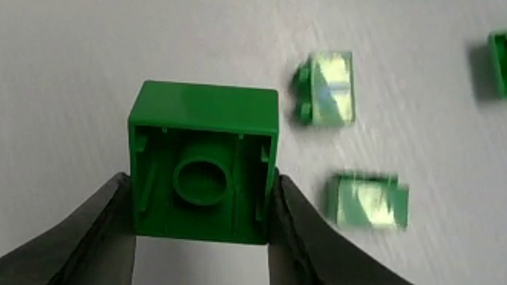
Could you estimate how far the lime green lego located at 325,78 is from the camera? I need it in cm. The lime green lego located at 325,78 sits about 27.0 centimetres away.
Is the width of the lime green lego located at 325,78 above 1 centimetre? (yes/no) yes
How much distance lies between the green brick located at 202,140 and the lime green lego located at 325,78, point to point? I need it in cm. About 14.5 centimetres.
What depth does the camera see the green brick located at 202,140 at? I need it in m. Estimated at 0.135 metres.
